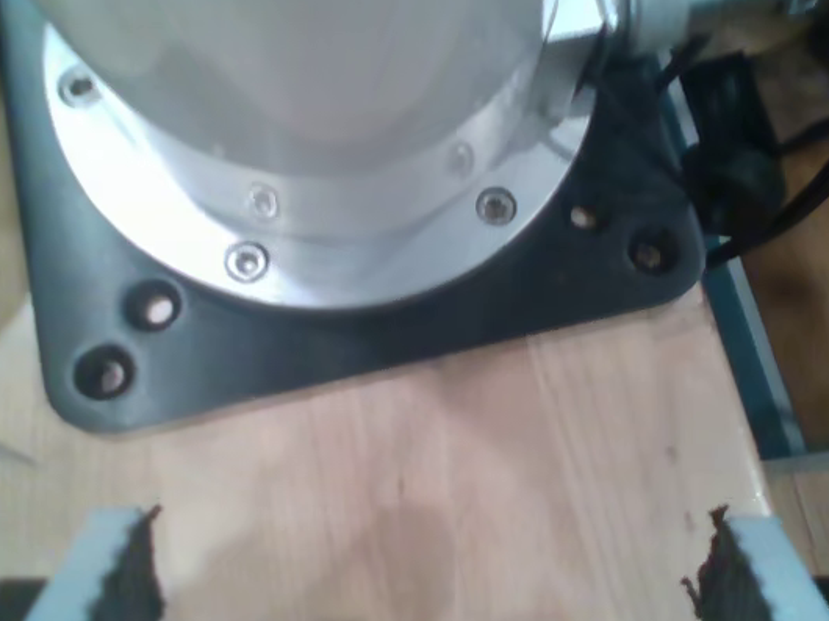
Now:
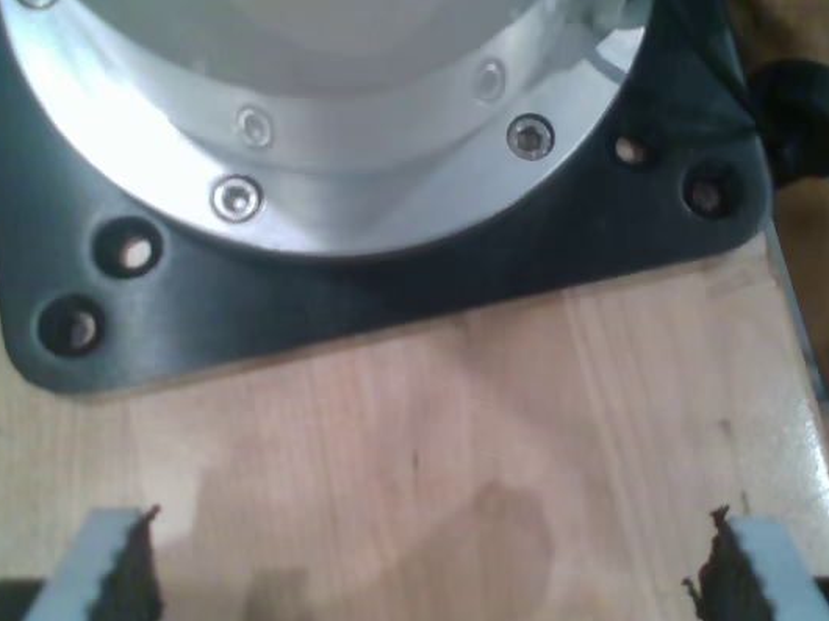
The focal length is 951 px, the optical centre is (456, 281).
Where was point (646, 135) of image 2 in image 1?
[596, 204]
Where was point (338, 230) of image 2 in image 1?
[334, 287]
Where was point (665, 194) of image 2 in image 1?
[613, 254]
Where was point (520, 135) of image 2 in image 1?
[487, 205]
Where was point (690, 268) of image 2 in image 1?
[637, 317]
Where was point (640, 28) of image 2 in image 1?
[586, 117]
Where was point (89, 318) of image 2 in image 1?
[118, 366]
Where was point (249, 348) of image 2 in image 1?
[256, 389]
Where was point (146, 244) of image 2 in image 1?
[168, 302]
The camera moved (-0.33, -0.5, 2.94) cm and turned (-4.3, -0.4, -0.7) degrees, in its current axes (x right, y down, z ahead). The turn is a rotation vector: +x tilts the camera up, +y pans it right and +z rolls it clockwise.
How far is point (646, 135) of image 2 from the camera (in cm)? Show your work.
Same point in image 1: (596, 204)
Lens distortion: small
Corrected for the turn = (596, 204) rotated by (4.3, 0.4, 0.7) degrees = (605, 133)
Disparity in x = 605 - 646 = -41 px
Pixels from centre = 605 - 456 = 149 px
Depth = (focal length * move right - pixels from centre * move ahead) / disparity = (951 * (-0.33) - 149 * 2.94) / (-41) = (-313.83 - 438.06) / (-41) = -751.89 / (-41) = 18.3 cm
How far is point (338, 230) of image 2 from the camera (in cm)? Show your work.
Same point in image 1: (334, 287)
Lens distortion: small
Corrected for the turn = (334, 287) rotated by (4.3, 0.4, 0.7) degrees = (341, 214)
Disparity in y = 214 - 230 = -16 px
Pixels from centre = 214 - 281 = -67 px
Depth = (focal length * move down - pixels from centre * move ahead) / disparity = (951 * (-0.5) - (-67) * 2.94) / (-16) = (-475.5 - (-196.98)) / (-16) = -278.52 / (-16) = 17.4 cm
